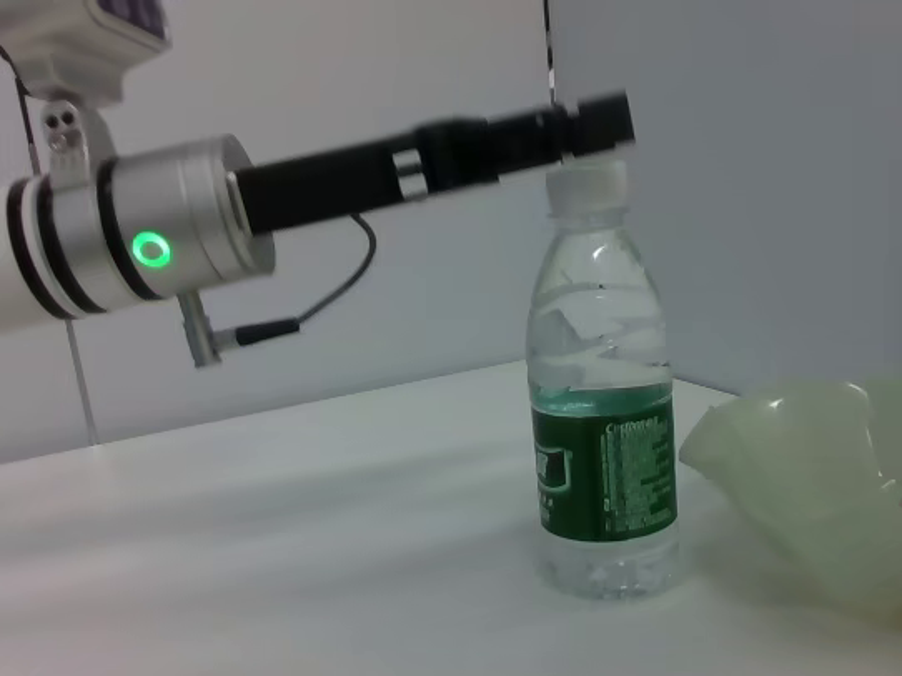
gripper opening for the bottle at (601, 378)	58 mm
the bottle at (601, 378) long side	178 mm
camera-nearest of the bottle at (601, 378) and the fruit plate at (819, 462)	The bottle
